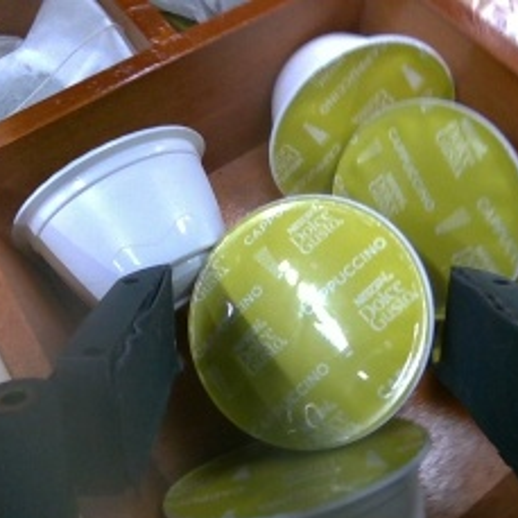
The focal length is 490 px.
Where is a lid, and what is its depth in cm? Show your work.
Location: (311, 322)
Edge pixels: (223, 411), (399, 235)
Size in pixels = sqrt((399 - 223)^2 + (411 - 235)^2) = 249 px
Actual size ≈ 5.2 cm
Distance = focal length * actual size / size in pixels = 490 * 5.2 / 249 = 10.2 cm
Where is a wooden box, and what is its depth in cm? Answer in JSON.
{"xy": [195, 80], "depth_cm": 12.7}
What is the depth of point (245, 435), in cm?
12.6
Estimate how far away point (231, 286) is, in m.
0.11
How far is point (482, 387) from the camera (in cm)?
8.0
